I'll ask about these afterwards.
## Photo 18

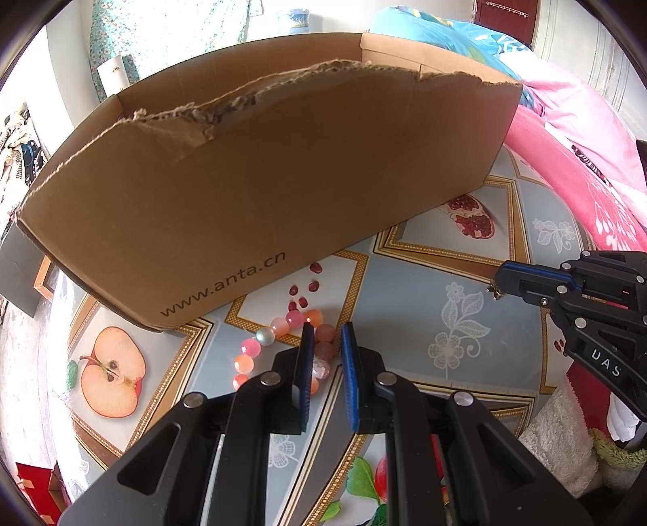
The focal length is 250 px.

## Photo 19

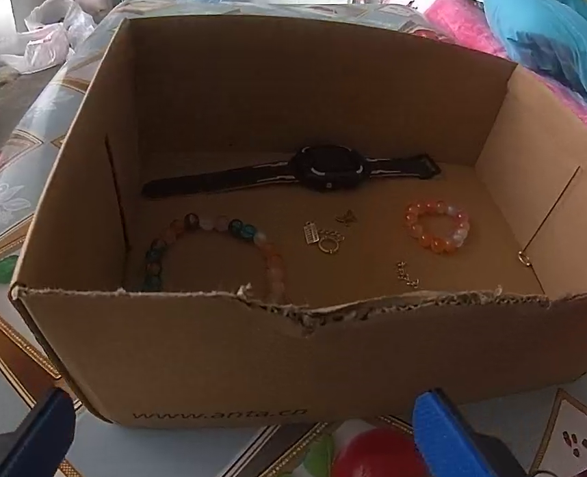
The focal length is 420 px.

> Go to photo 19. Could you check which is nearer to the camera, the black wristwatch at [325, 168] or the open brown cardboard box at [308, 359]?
The open brown cardboard box
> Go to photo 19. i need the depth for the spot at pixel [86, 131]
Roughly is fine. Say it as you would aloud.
Sixteen centimetres
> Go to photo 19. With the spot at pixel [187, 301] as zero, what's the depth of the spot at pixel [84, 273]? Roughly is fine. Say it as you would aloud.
Five centimetres
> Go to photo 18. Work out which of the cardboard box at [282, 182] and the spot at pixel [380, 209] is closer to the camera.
The cardboard box at [282, 182]
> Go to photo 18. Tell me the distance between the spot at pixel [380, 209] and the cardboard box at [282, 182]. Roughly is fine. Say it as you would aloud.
Seven centimetres
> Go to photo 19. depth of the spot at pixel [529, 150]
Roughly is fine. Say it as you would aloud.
Twenty-nine centimetres
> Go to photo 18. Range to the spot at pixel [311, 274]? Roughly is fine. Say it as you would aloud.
Fifteen centimetres
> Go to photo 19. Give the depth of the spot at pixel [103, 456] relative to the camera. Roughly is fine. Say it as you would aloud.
Sixteen centimetres
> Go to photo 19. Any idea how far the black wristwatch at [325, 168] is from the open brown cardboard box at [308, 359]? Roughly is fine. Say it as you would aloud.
Twenty centimetres
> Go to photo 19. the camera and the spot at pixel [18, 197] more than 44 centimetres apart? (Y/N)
N
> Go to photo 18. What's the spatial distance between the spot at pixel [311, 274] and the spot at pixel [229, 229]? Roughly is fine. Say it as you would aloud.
Seven centimetres
